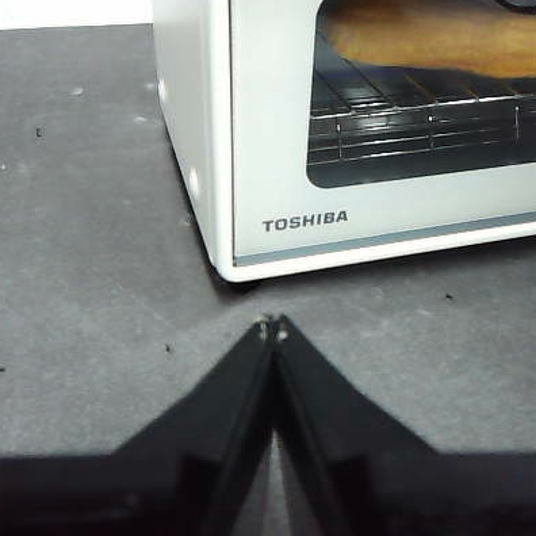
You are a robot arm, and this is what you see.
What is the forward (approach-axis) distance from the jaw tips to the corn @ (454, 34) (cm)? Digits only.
16.2
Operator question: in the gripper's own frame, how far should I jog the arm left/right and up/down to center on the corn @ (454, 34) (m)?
right 0.075 / up 0.050
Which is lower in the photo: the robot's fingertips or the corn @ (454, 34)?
the robot's fingertips
